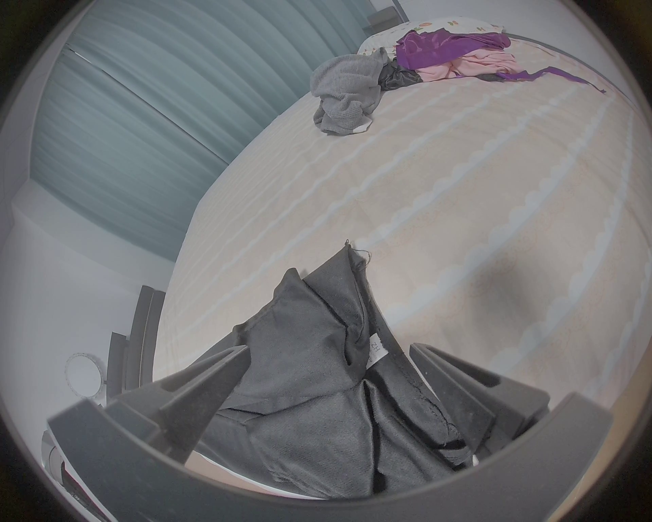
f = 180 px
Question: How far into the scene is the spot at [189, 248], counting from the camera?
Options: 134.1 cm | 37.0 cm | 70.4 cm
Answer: 70.4 cm

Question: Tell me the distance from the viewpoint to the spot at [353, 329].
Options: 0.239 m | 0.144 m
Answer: 0.144 m

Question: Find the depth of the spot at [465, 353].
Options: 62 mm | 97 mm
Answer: 97 mm

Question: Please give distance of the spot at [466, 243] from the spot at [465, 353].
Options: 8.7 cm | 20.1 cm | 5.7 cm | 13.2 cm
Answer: 8.7 cm

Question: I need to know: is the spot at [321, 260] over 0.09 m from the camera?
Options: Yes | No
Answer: Yes

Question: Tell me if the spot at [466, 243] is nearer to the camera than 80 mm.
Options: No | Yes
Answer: No

